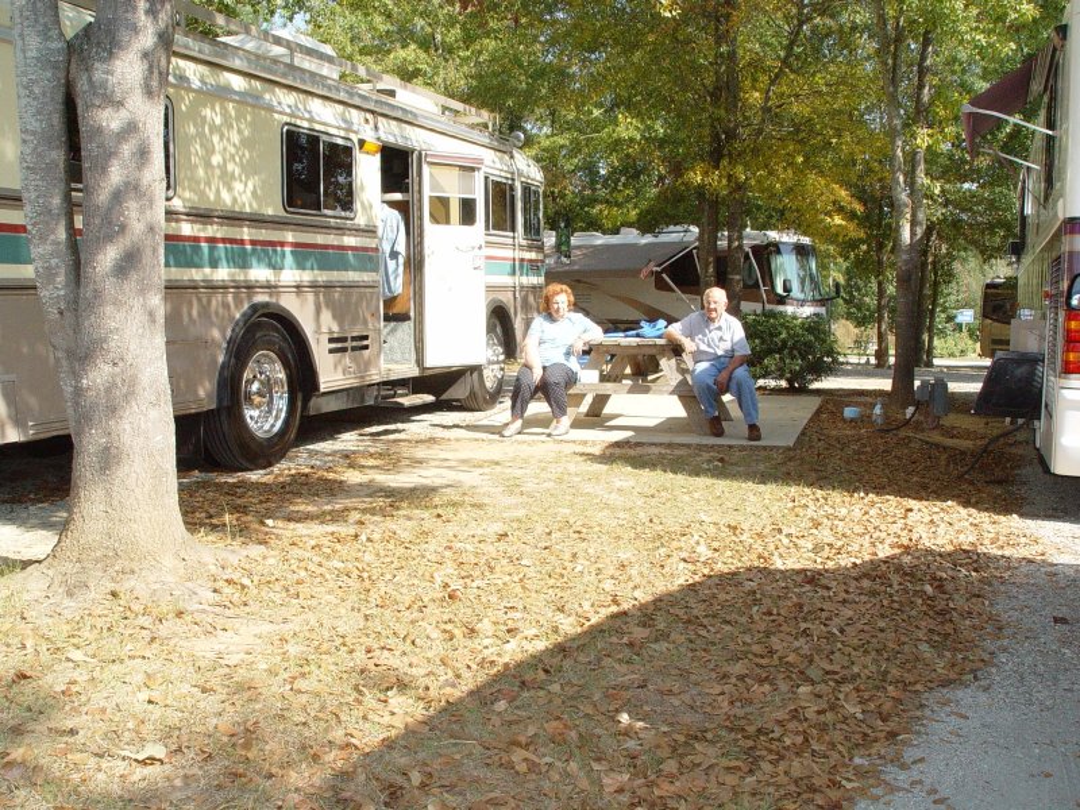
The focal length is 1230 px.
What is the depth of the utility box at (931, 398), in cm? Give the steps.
Edge pixels: (936, 376), (936, 418)
True size ≈ 31.2 cm
Size in pixels = 418 - 376 = 42 px
Distance = focal length * true size / size in pixels = 1230 * 31.2 / 42 = 913.7 cm
